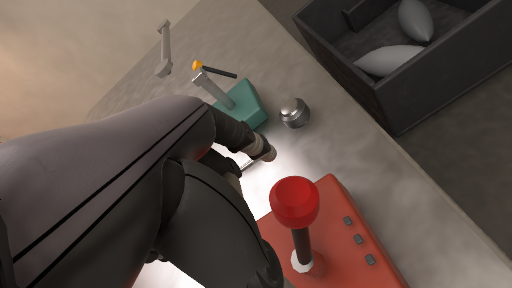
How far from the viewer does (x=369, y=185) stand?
1.223 ft

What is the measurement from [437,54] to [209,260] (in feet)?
3.968

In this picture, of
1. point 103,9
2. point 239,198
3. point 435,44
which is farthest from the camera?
point 103,9

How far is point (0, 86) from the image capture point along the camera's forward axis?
11.028ft

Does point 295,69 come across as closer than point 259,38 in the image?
Yes

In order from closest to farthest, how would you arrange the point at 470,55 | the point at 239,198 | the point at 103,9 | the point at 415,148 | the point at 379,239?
1. the point at 239,198
2. the point at 379,239
3. the point at 470,55
4. the point at 415,148
5. the point at 103,9

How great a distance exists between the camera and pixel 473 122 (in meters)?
1.121

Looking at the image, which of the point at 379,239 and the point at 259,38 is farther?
the point at 259,38

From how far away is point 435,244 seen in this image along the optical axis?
11.63 inches

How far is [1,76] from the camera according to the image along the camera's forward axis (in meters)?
3.291

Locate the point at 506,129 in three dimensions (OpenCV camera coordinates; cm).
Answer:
(97.6, -5.6, 104.0)

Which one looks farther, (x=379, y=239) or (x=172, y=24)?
(x=172, y=24)

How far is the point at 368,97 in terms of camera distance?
1.222 metres

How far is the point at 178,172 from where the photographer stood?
78 millimetres

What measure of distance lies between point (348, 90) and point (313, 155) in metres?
1.299

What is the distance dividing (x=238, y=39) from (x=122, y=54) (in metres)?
3.204

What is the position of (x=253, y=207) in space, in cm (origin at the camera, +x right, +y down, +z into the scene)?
(-0.4, 11.4, 47.8)

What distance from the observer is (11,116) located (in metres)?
3.636

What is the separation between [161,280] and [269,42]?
633 mm

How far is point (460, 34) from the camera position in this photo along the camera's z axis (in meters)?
0.965

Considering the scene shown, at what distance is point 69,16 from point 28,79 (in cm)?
103.8

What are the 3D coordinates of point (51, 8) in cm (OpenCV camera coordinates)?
(-228.1, -151.2, 297.8)

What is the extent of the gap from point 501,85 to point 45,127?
4.908 m
